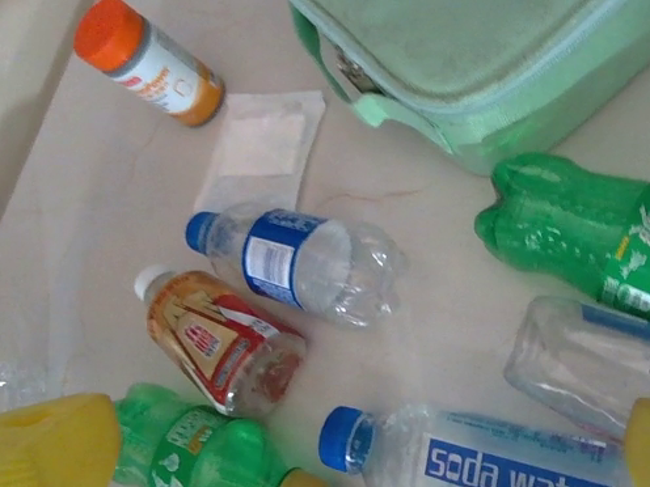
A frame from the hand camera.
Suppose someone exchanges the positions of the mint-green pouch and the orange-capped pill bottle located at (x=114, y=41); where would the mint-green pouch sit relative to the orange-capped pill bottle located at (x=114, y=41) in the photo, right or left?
Left
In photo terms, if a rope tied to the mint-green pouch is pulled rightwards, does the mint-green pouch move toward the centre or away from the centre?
Away from the centre
